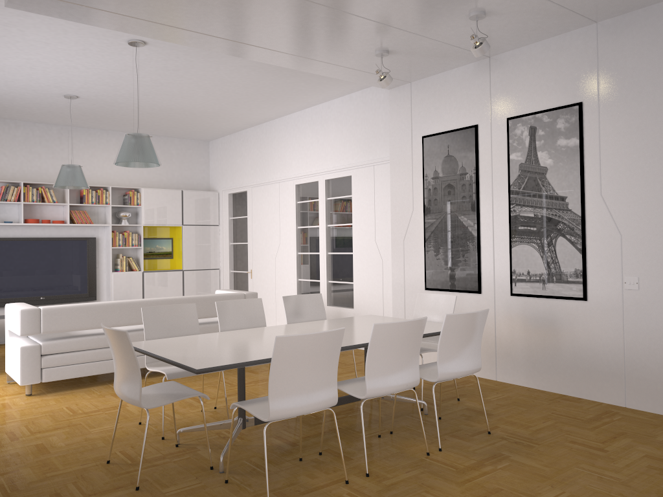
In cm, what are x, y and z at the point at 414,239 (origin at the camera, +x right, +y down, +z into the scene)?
(98, 4, 675)

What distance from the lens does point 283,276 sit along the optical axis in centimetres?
924

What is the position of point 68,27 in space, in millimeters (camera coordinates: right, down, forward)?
(-2479, -1969, 5407)

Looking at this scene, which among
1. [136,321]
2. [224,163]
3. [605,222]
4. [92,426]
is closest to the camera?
[92,426]

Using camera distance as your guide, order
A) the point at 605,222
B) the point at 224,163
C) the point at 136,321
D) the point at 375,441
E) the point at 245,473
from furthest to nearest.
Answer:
the point at 224,163 > the point at 136,321 > the point at 605,222 > the point at 375,441 > the point at 245,473

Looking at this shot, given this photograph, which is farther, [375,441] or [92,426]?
[92,426]

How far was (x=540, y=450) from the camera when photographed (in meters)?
3.86

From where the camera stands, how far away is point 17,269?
901cm

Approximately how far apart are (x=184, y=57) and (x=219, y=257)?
5241 mm

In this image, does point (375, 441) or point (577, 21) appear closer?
point (375, 441)

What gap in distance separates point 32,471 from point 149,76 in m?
4.80

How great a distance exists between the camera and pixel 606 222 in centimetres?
497

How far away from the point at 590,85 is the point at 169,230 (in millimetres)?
7798

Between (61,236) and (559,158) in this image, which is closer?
(559,158)

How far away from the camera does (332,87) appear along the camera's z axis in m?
7.60

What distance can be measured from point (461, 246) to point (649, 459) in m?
2.91

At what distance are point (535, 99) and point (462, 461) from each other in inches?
137

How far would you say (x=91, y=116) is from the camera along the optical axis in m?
9.04

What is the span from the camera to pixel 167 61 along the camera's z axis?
6.44 metres

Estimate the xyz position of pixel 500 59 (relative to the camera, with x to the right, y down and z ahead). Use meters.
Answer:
(1.71, -1.80, 5.81)

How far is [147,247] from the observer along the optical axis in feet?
34.1

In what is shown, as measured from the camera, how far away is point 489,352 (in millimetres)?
5925

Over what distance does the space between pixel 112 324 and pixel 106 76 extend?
3056mm
